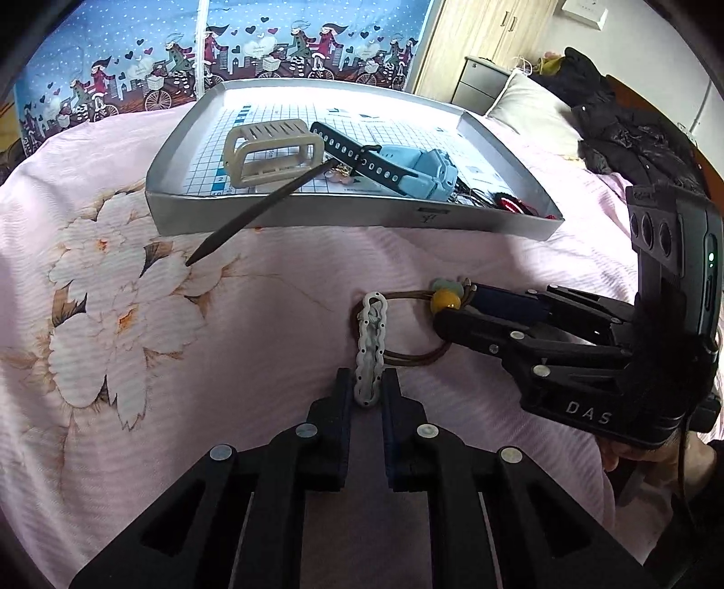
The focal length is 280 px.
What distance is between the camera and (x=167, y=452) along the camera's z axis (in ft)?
0.251

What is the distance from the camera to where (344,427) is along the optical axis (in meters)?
0.081

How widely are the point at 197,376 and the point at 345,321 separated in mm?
75

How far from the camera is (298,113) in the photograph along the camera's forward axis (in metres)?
0.252

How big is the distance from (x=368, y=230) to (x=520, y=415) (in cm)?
14.4

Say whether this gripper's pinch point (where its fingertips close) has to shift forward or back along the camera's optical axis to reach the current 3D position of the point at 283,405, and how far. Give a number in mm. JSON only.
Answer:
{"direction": "back", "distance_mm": 26}

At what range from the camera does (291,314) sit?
13.2 cm

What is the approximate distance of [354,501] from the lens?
8.8 cm

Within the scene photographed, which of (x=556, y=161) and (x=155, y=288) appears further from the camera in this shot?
(x=556, y=161)

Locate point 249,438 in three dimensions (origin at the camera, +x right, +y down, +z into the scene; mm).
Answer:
(-44, 51, 92)

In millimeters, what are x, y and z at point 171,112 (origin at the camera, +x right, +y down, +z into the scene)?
(-259, -259, 236)

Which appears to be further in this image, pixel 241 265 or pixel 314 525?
pixel 241 265

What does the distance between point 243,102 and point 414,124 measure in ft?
0.732

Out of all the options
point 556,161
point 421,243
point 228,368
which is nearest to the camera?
point 228,368

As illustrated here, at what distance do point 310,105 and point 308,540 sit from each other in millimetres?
387

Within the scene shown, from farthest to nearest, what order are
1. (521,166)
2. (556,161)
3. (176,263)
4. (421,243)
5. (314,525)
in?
(556,161) → (521,166) → (421,243) → (176,263) → (314,525)

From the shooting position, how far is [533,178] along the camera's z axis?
24.9 cm

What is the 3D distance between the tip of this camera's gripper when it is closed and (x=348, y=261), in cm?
6.7

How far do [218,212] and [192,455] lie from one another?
12.6cm

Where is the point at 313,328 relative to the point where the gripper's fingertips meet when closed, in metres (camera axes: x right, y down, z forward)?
(-0.024, -0.024, 0.000)

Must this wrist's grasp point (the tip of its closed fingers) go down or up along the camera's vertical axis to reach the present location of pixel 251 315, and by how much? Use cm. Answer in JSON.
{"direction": "up", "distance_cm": 3.0}

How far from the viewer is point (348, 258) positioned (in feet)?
0.528

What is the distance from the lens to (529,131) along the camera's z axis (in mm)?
581

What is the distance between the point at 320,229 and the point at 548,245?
0.220 meters

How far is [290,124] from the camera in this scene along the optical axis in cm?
14.9

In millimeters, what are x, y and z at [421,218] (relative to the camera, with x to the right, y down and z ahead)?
(39, -59, 180)
